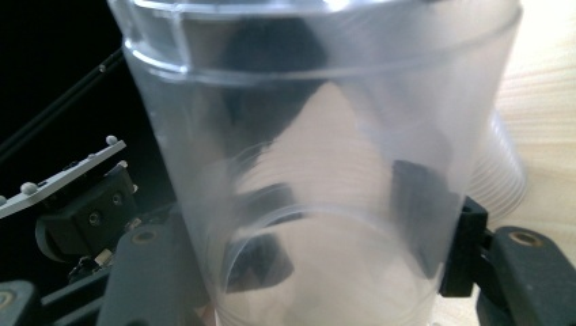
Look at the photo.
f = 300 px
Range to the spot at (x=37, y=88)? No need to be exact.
95 centimetres.
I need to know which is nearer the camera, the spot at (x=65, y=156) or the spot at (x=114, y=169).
The spot at (x=114, y=169).
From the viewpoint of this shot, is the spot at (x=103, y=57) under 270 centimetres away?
Yes.
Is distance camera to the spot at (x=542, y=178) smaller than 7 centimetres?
No.
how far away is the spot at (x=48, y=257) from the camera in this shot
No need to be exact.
16 centimetres.
